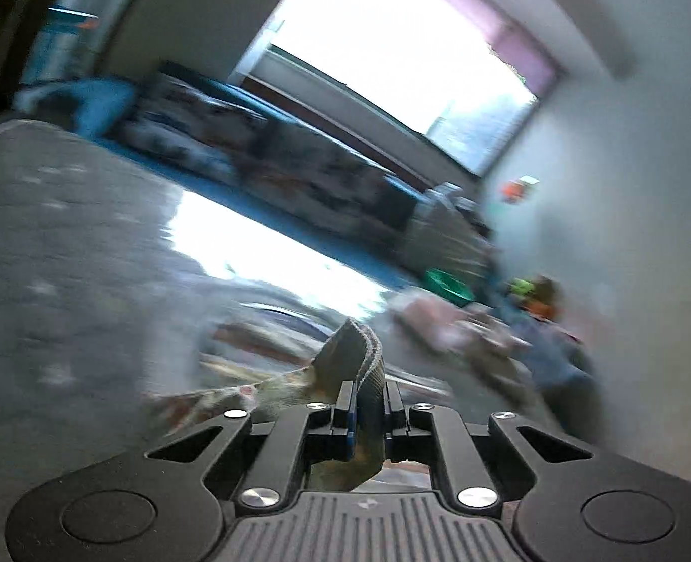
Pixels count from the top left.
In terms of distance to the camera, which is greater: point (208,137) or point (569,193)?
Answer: point (569,193)
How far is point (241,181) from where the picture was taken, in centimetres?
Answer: 178
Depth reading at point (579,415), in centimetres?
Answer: 157
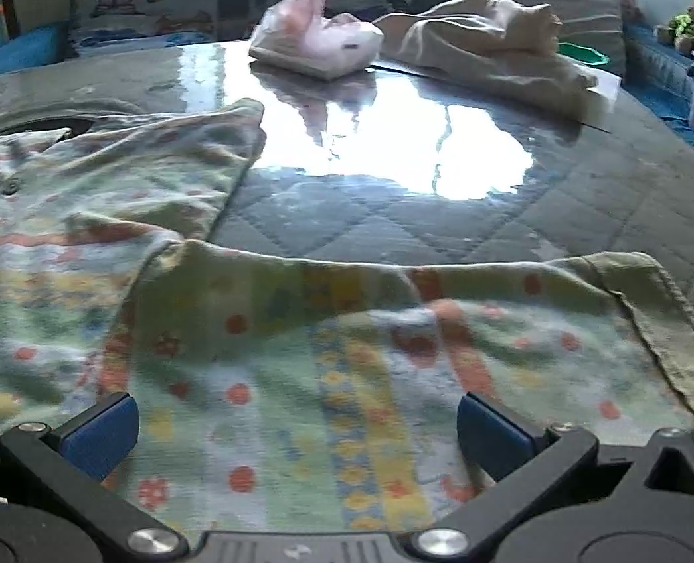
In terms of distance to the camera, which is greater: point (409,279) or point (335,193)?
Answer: point (335,193)
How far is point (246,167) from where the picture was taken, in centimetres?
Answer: 30
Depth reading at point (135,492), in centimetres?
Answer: 13
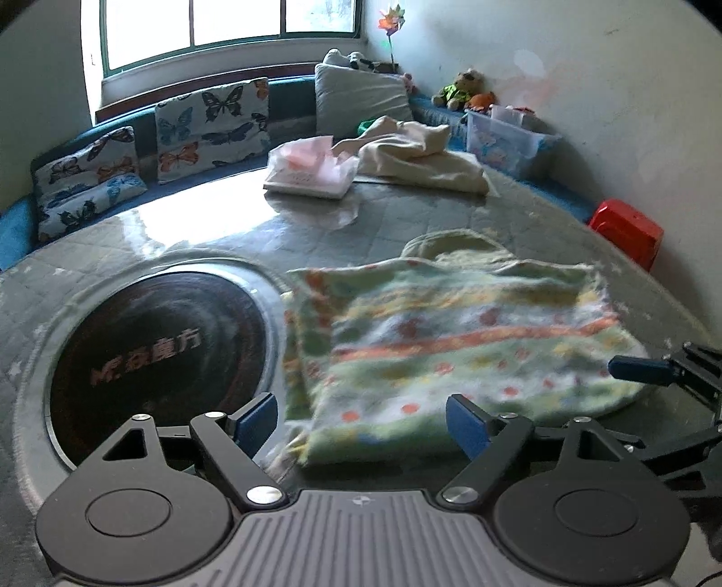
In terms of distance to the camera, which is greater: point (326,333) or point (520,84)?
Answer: point (520,84)
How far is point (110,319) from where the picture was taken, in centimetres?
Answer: 26
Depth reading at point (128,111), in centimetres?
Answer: 138
